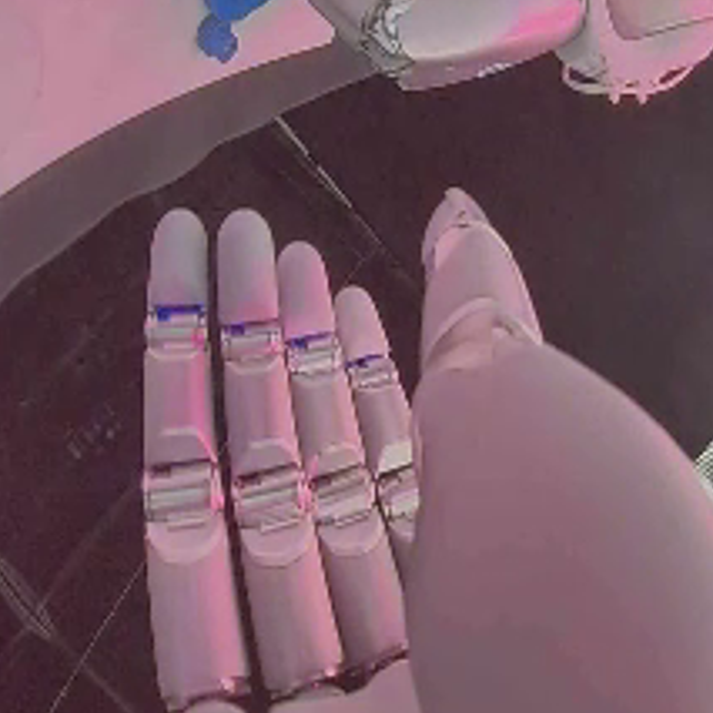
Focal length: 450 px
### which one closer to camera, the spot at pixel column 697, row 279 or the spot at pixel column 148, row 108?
spot at pixel column 148, row 108

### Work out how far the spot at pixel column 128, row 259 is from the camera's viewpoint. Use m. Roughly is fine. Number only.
0.82

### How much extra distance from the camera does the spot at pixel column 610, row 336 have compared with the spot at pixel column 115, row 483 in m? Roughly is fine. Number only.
0.26

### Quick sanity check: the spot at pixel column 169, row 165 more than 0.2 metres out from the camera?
Yes

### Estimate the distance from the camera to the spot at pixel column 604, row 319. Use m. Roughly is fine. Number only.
0.94

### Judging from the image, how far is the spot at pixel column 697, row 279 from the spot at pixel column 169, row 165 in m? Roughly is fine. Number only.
1.07

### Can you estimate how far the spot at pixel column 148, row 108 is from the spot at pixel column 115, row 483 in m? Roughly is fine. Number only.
0.57

